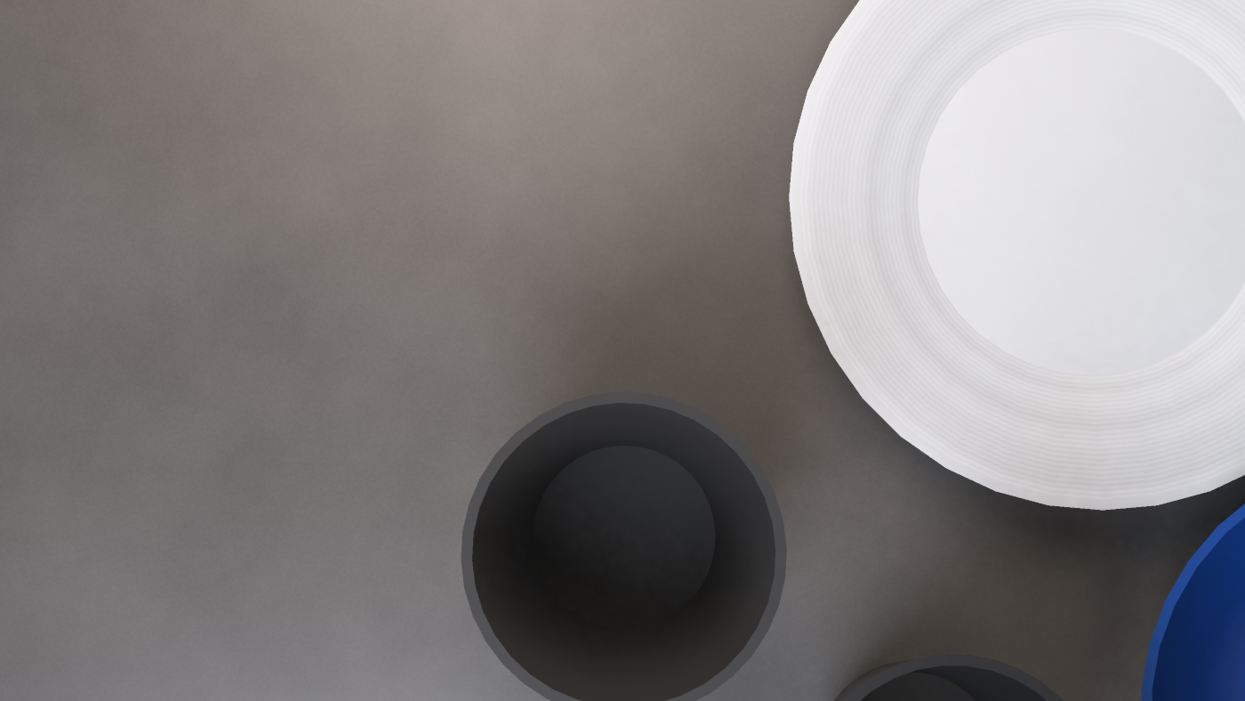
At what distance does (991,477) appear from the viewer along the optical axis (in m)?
0.67

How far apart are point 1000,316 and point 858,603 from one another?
0.10 m

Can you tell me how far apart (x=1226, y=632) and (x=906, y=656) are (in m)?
0.10

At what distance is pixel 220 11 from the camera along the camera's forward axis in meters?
0.69

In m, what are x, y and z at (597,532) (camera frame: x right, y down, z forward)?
(-0.008, 0.055, 0.686)

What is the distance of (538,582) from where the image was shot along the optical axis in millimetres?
678

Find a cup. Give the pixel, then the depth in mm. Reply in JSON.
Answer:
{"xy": [623, 551], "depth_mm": 686}

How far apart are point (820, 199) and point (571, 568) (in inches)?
5.26

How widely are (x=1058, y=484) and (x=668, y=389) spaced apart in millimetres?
120

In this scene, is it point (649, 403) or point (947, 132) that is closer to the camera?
point (649, 403)

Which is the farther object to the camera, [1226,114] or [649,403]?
[1226,114]

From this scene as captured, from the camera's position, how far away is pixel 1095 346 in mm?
687

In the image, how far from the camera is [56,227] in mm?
692

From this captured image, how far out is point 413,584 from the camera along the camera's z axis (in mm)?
690

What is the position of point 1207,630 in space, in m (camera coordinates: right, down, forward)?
(0.174, 0.083, 0.674)

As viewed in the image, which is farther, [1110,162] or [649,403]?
[1110,162]

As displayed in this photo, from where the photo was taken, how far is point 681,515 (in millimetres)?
686

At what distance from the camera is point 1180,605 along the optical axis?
0.65m
